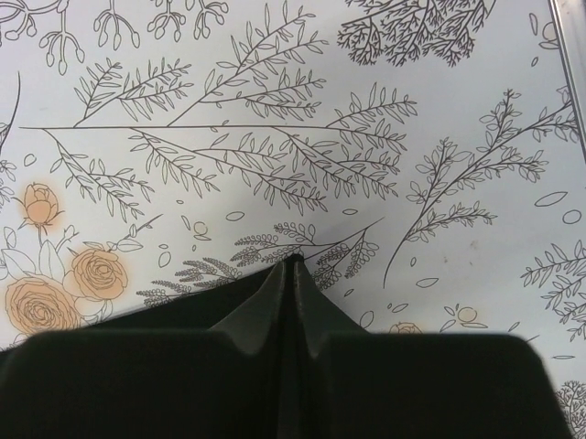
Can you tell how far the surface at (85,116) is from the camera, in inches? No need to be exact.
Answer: 6 inches
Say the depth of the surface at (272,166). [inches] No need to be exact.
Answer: 6 inches
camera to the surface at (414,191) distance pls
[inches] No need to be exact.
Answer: 5 inches
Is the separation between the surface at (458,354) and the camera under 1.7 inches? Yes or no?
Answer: Yes
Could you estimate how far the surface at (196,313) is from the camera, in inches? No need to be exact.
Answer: 7 inches
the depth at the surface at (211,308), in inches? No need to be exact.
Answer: 7 inches
